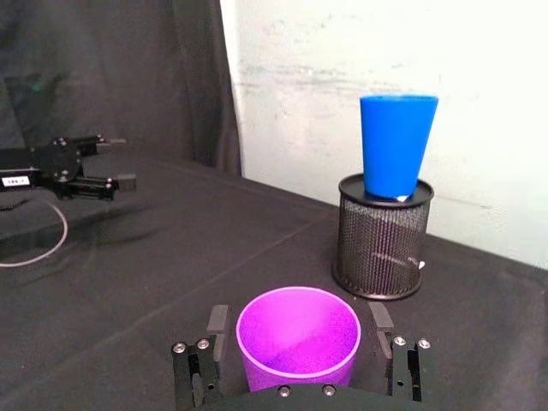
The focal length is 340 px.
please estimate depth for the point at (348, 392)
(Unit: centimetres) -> 9.9 cm, roughly.
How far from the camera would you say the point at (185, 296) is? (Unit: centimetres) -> Estimated at 32.6 cm.
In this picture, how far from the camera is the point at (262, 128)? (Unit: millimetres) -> Somewhere near 997 mm.
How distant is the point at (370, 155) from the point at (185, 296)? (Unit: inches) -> About 8.5 in, straight-line.
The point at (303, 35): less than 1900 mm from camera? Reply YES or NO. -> YES
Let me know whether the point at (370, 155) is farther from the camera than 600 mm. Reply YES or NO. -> NO
